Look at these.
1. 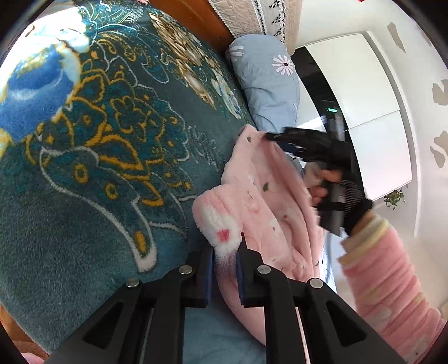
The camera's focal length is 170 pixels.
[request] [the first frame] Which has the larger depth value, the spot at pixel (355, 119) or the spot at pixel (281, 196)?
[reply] The spot at pixel (355, 119)
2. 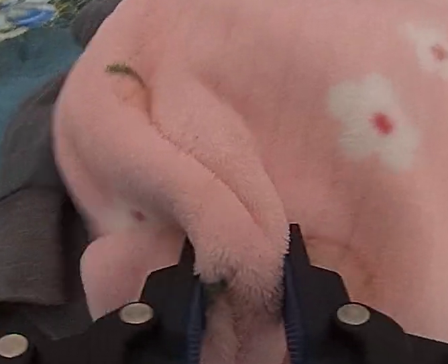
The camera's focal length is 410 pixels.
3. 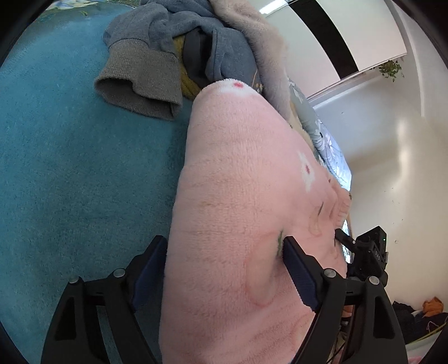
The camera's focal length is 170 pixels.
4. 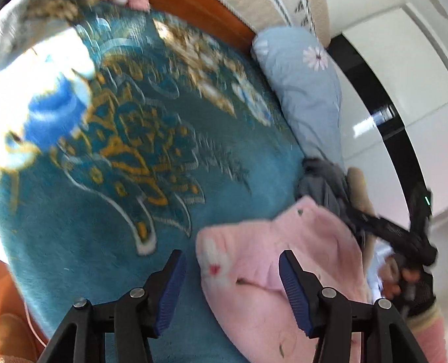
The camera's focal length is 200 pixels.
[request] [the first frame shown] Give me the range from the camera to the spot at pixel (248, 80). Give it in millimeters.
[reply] 638 mm
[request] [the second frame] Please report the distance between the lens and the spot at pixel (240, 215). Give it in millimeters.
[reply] 103 mm
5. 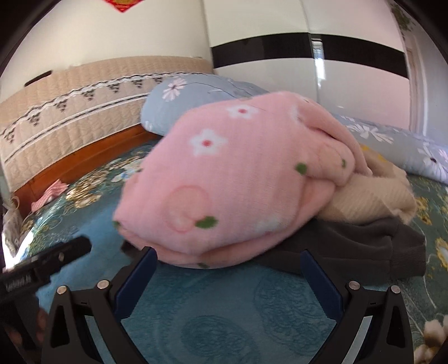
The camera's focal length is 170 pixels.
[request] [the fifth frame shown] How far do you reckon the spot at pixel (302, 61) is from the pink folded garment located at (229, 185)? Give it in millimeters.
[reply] 1645 mm
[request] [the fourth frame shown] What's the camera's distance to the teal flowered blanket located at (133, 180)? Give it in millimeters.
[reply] 138 mm
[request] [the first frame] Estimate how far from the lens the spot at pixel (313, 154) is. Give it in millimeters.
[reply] 252 mm
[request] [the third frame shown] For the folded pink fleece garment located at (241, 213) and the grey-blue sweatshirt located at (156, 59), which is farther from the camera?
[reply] The grey-blue sweatshirt
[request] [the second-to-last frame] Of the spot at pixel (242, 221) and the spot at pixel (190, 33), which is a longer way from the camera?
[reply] The spot at pixel (190, 33)
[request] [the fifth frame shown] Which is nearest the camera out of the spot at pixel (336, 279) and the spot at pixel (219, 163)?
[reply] The spot at pixel (336, 279)
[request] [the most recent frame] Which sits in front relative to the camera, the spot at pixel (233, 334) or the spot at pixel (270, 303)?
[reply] The spot at pixel (233, 334)
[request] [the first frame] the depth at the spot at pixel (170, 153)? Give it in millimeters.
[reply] 138 mm
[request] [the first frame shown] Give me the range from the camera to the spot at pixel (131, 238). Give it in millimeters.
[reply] 81 mm
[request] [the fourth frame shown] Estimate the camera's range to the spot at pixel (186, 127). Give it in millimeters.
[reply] 225 mm
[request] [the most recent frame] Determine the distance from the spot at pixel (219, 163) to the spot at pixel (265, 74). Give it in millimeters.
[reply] 1655 mm
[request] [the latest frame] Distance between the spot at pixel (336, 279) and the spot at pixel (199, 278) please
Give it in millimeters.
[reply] 143 mm
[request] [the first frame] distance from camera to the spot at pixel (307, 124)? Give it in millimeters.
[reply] 1574 mm
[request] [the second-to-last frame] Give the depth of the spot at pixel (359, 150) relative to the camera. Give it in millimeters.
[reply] 1543 mm
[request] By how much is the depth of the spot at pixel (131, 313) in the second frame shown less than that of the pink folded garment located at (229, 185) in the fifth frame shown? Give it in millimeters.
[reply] 52 mm
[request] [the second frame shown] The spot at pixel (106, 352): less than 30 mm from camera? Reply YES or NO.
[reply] NO
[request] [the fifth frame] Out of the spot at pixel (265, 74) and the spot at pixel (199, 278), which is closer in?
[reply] The spot at pixel (199, 278)
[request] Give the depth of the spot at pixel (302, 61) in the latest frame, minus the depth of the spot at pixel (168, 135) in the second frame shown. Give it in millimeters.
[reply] 945 mm
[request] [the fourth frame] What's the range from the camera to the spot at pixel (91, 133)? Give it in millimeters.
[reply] 125 mm
